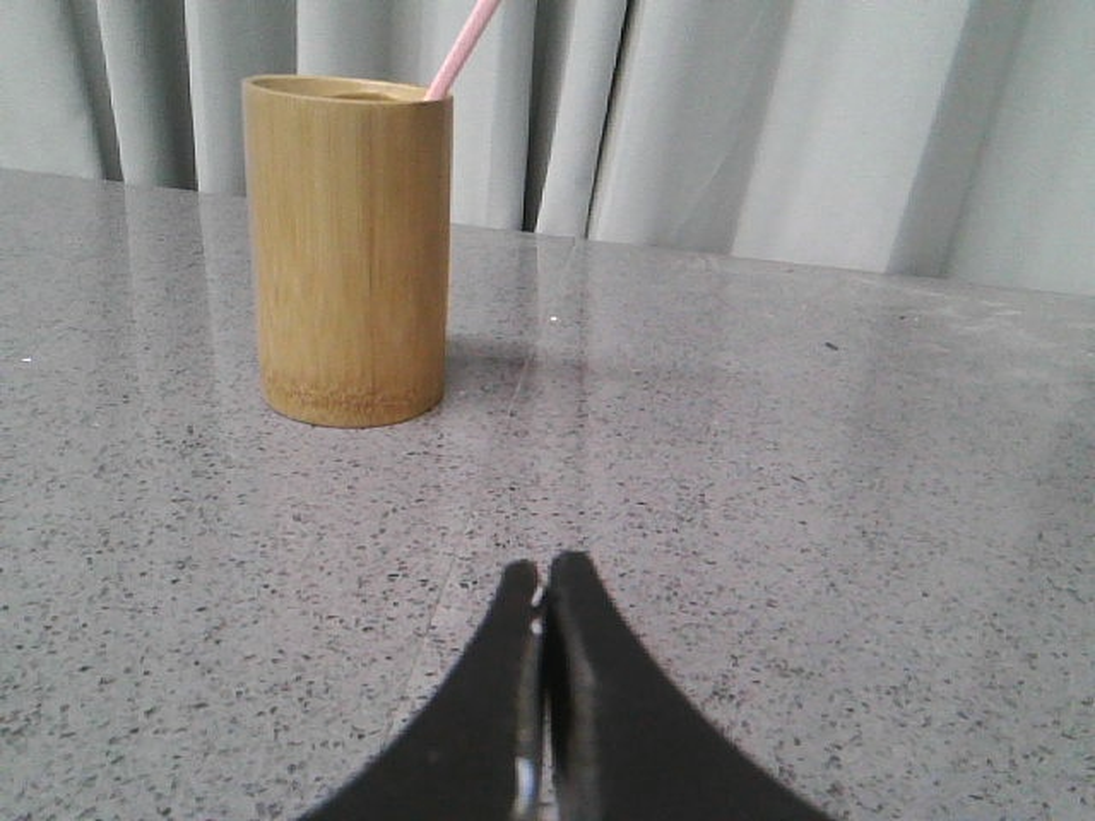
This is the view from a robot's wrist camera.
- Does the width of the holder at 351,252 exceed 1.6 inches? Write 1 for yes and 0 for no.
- 1
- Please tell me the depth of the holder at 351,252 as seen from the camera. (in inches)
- Roughly 12.1 inches.
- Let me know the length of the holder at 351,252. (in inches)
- Roughly 5.8 inches.
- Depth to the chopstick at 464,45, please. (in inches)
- Roughly 12.2 inches.
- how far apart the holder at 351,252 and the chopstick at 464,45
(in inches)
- Roughly 3.4 inches.
